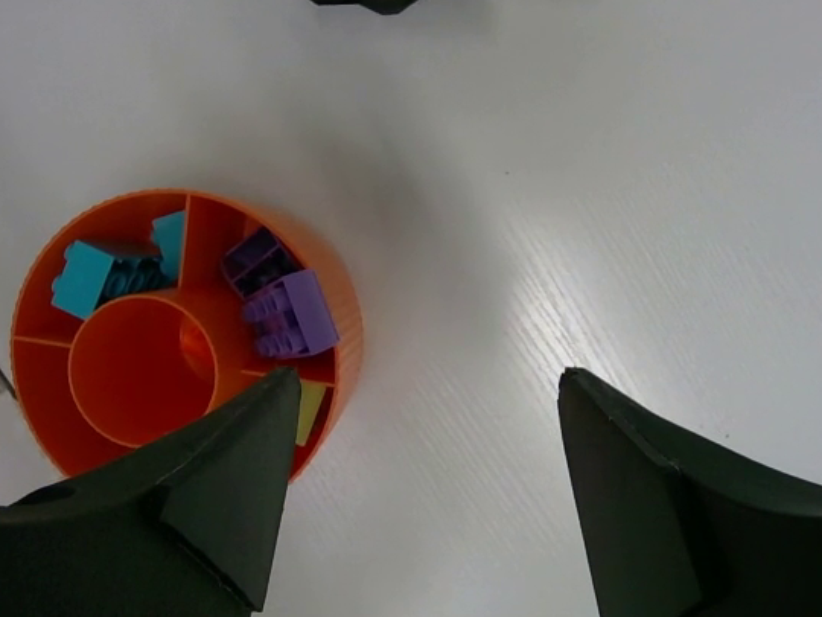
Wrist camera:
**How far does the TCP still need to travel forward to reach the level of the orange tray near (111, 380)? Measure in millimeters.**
Roughly 60 mm ahead of the tips.

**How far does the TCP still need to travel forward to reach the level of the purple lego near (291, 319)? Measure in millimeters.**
Roughly 65 mm ahead of the tips.

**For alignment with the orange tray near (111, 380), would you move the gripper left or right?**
For the orange tray near (111, 380), it's left.

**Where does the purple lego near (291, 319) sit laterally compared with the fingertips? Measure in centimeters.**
5.4 cm to the left, roughly.

